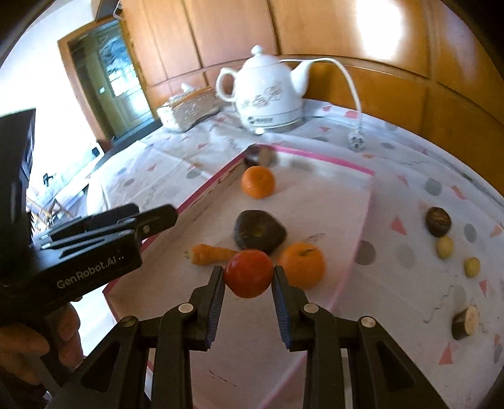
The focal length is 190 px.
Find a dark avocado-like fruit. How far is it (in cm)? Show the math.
Position in the image: (259, 231)
Opposite edges: (234, 226), (286, 237)
Size in pixels = √((286 − 234)² + (237 − 226)²) = 53 px
Physical size ≈ 4.9 cm
Distance = focal length × physical size / size in pixels = 190 × 4.9 / 53 = 17.6 cm
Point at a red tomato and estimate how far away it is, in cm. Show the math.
Position in the image: (249, 273)
Opposite edges: (232, 291), (266, 254)
Size in pixels = √((266 − 232)² + (291 − 254)²) = 50 px
Physical size ≈ 3.0 cm
Distance = focal length × physical size / size in pixels = 190 × 3.0 / 50 = 11.4 cm
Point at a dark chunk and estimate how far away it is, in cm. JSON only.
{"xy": [259, 156], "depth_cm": 26.3}
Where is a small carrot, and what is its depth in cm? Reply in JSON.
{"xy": [211, 253], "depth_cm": 18.3}
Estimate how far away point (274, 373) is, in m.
0.11
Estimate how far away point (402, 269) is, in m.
0.15
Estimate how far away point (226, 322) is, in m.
0.15
